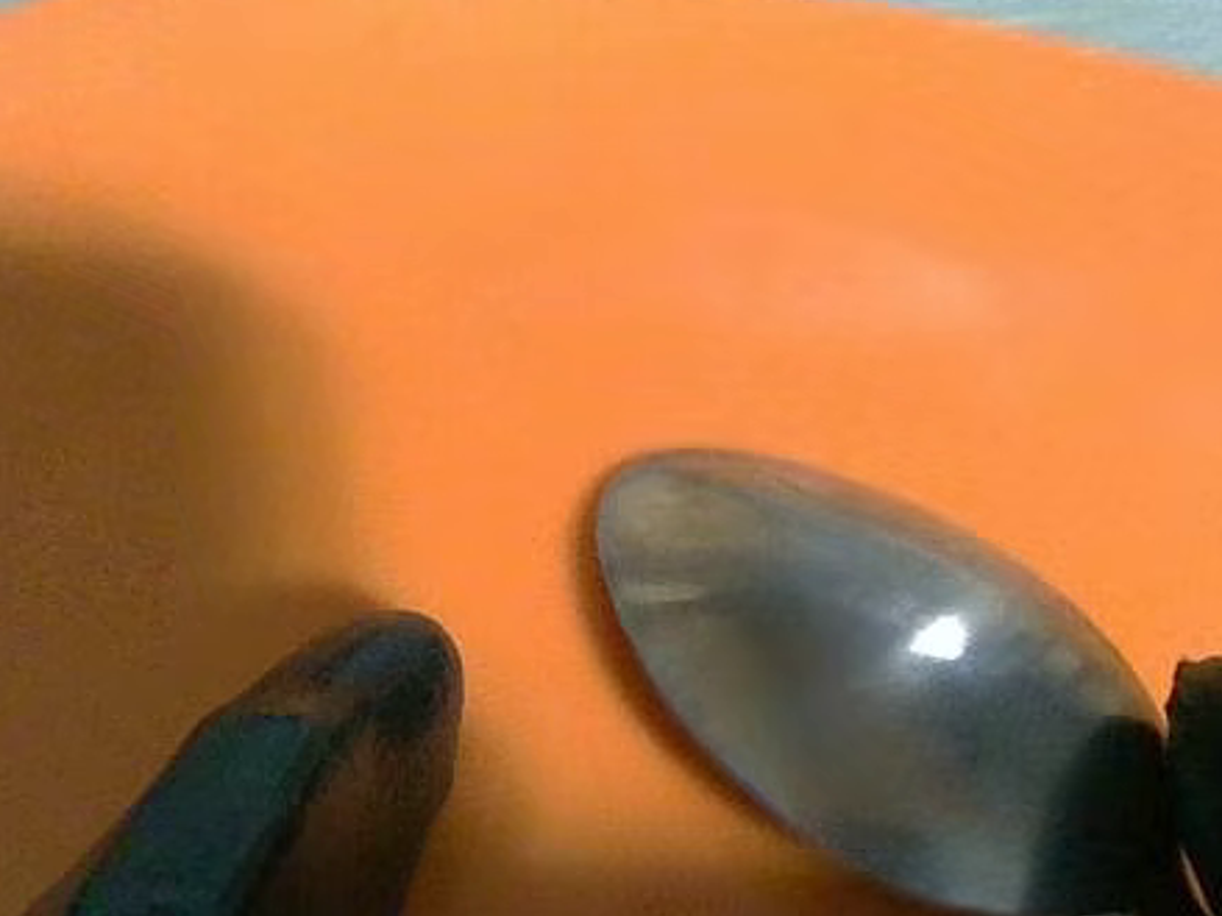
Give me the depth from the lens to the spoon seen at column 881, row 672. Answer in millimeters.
102 millimeters
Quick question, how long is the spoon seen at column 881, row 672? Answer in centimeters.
5.9 centimeters
